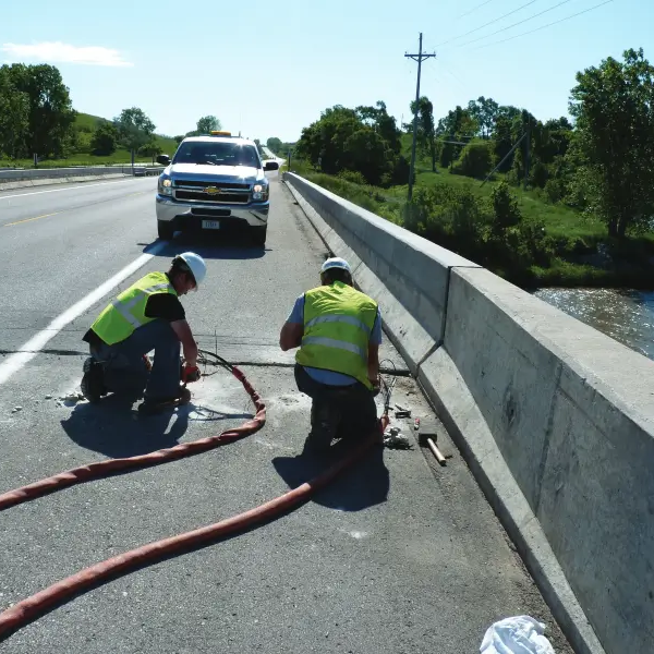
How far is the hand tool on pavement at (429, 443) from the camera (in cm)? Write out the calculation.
Opposite edges: (413, 427), (446, 460)
Physical size: about 30.4 cm
Size in the image = sqrt((446 - 413)^2 + (460 - 427)^2) = 47 px
Focal length: about 800 px
Depth = focal length * physical size / size in the image = 800 * 30.4 / 47 = 517.4 cm
